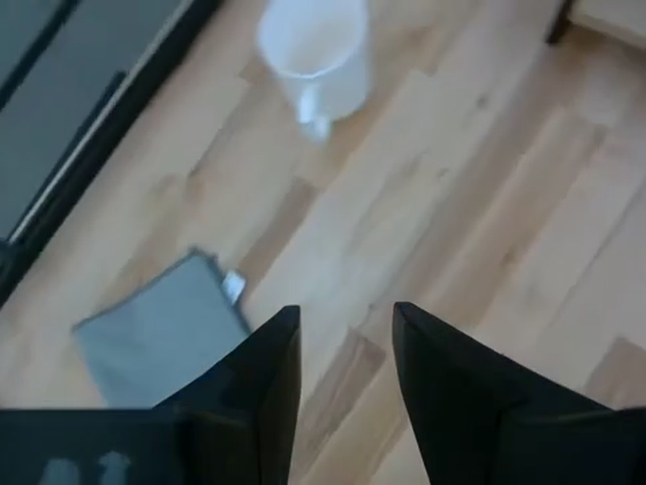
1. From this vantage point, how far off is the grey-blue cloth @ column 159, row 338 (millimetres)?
Around 397 millimetres.
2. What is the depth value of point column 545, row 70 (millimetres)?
Maybe 397 millimetres.
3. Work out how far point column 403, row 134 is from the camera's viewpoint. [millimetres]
That's 409 millimetres.
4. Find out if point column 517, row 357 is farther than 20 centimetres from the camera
yes
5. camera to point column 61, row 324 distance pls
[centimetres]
Depth: 43.0 centimetres.
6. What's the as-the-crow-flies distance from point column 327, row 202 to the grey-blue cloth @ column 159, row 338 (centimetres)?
approx 20.1 centimetres
